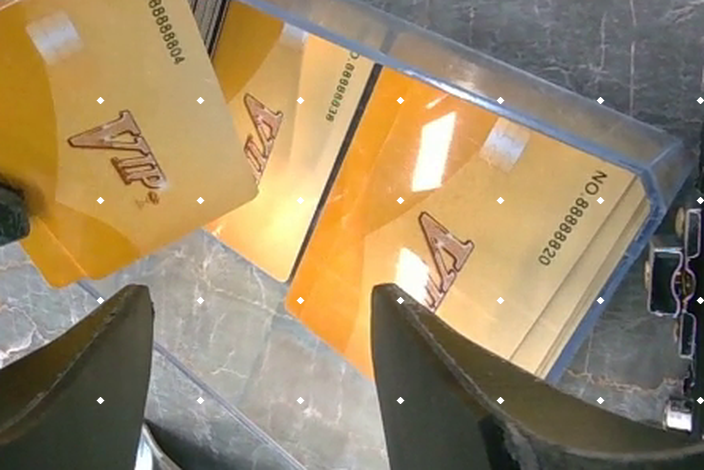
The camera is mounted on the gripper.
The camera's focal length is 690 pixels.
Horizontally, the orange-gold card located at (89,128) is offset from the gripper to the left.
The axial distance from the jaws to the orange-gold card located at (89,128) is 3.3cm.
